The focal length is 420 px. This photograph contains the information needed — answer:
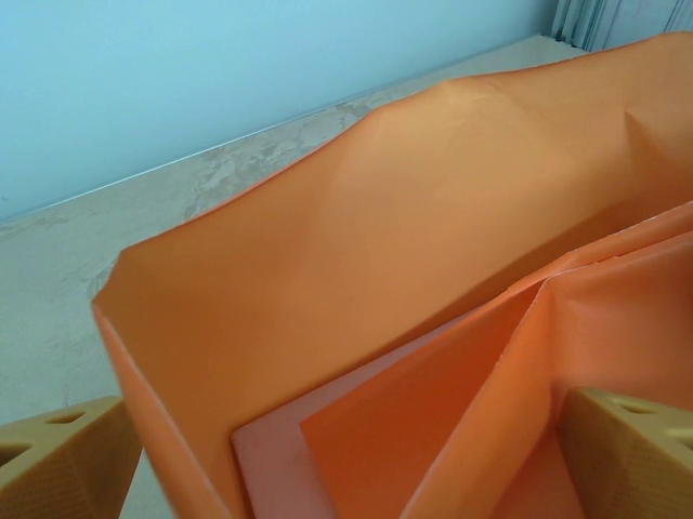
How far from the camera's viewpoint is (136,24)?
0.44 metres

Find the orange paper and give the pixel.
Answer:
[357, 249]

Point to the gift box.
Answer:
(271, 460)

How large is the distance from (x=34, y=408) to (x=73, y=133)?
1.060ft

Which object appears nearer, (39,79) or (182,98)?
(39,79)

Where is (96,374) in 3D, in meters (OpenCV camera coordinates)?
(-0.171, 0.082, 0.291)

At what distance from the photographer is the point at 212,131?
0.55 meters

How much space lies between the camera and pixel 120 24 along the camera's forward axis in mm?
430

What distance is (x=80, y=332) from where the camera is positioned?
318mm

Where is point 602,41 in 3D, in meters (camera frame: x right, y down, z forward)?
(0.388, -0.320, 0.621)

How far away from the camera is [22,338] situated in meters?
0.32

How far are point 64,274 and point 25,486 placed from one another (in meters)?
0.36

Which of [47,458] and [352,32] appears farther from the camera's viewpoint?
[352,32]

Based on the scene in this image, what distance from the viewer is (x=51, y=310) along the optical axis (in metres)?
0.34

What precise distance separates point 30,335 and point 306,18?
449mm

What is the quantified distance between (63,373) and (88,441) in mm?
268

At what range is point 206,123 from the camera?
21.12 inches

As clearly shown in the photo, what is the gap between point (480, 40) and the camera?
0.67m

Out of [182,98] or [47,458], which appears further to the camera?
[182,98]
